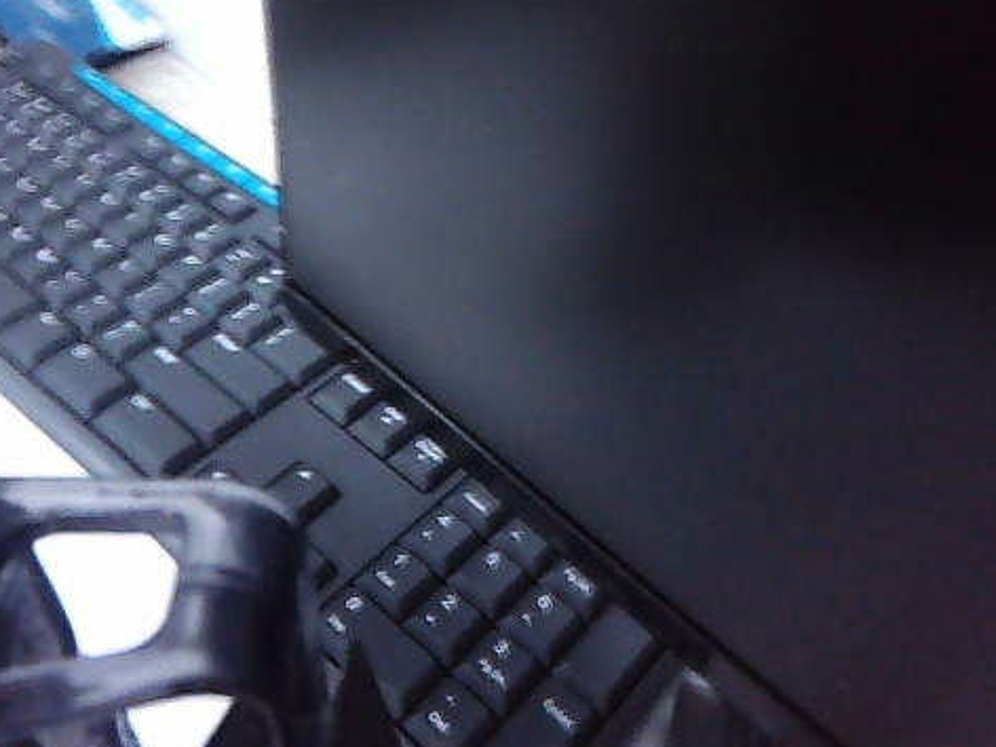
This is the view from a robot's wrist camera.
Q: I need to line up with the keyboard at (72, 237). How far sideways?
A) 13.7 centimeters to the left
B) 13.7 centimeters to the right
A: A
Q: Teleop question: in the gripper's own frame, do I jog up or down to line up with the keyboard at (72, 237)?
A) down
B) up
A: A
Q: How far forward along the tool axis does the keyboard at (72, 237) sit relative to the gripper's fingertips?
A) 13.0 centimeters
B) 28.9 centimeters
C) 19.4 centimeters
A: B
